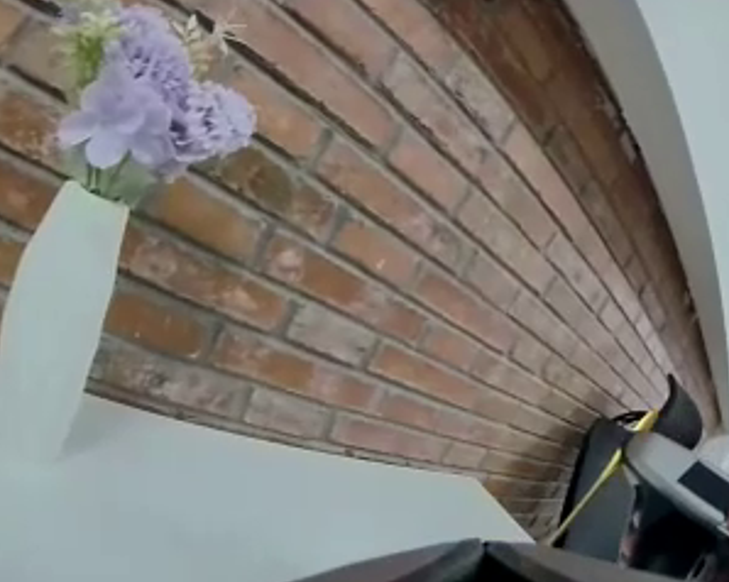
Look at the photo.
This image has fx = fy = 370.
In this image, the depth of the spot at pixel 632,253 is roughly 65.9 cm.
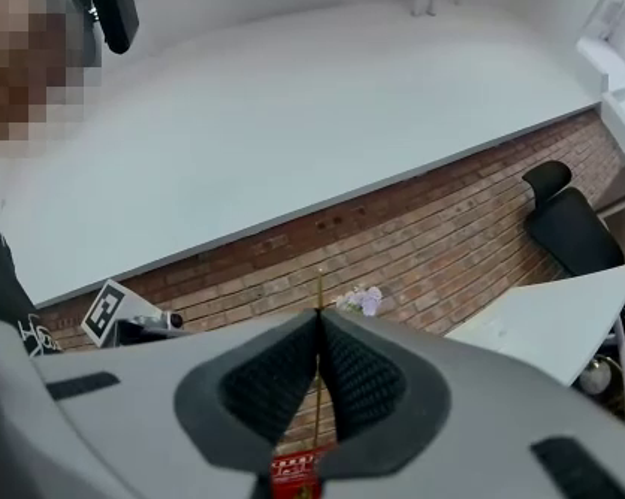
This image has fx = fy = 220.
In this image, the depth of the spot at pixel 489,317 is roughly 77.9 cm.
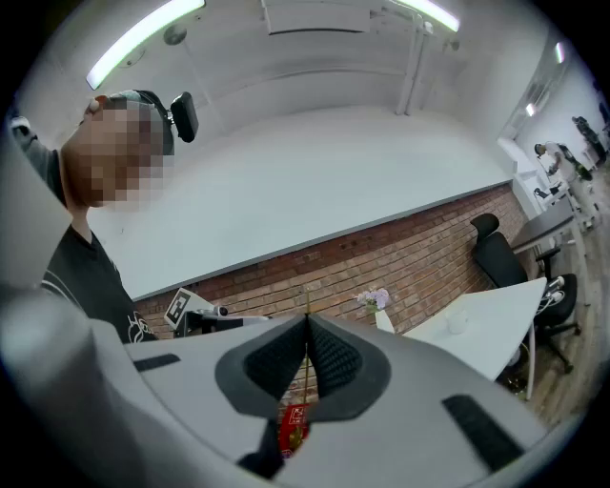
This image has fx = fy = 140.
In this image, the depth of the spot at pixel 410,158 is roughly 96.6 cm.
